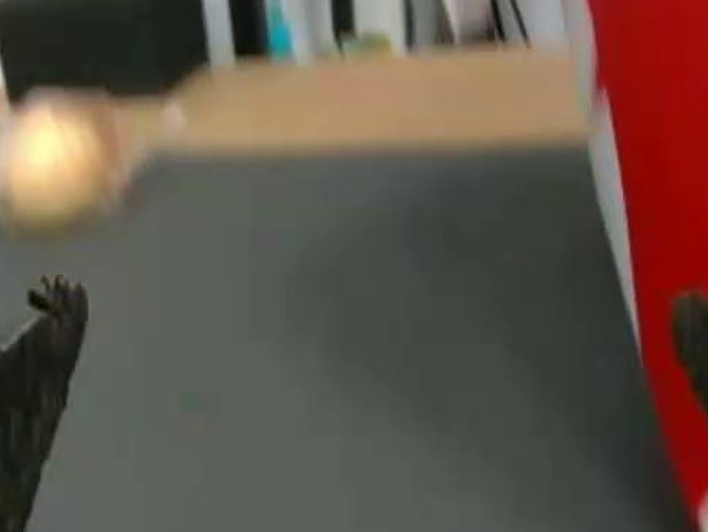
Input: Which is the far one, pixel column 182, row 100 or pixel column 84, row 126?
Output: Pixel column 182, row 100.
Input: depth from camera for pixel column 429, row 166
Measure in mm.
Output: 515 millimeters.
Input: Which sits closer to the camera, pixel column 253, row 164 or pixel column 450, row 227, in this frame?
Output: Pixel column 450, row 227.
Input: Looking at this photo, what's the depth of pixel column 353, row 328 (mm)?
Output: 367 millimeters.
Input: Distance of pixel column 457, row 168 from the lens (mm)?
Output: 510 millimeters.
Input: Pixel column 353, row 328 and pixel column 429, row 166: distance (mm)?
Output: 176 millimeters.
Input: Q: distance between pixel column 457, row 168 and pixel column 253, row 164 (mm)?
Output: 161 millimeters.
